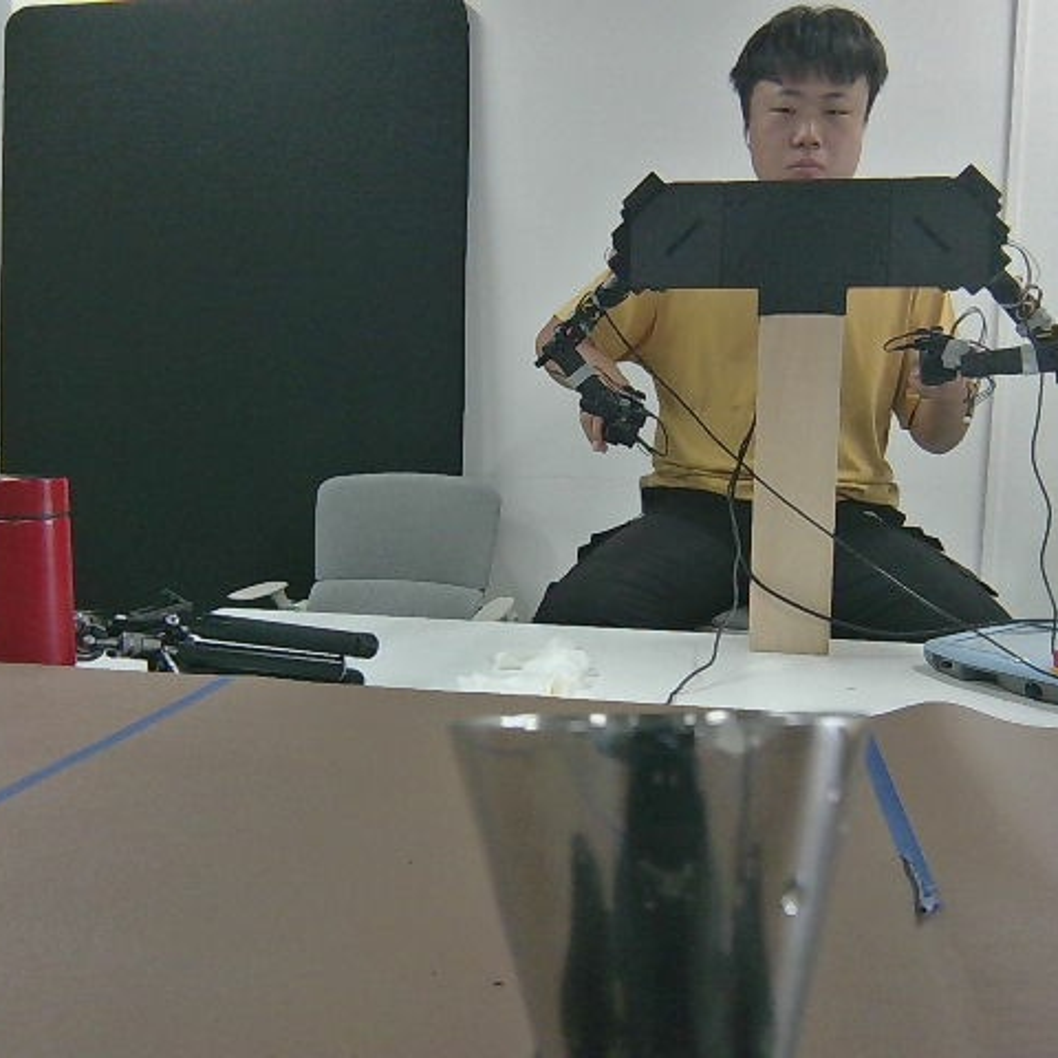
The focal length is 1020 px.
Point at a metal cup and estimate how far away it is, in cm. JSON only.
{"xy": [662, 843], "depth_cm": 18.3}
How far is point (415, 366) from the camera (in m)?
2.439
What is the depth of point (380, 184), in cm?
240.7
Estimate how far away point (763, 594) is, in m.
1.217
